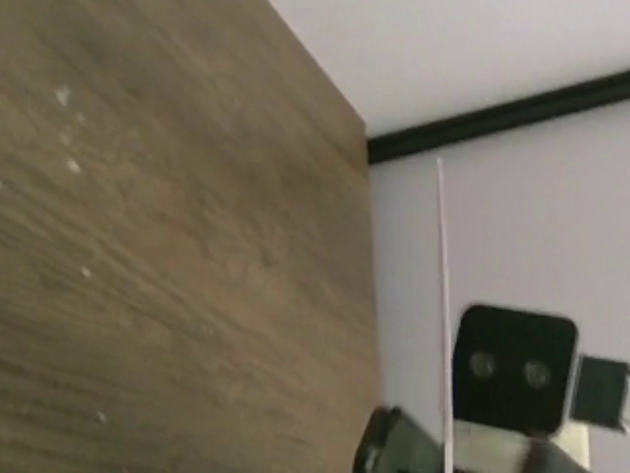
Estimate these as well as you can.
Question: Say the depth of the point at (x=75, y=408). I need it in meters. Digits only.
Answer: 0.450

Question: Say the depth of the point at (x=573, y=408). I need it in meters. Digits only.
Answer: 0.236

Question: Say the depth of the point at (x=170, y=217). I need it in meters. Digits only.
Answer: 0.575

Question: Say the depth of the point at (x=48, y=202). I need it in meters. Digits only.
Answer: 0.470

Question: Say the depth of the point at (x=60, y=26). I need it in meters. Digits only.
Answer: 0.517

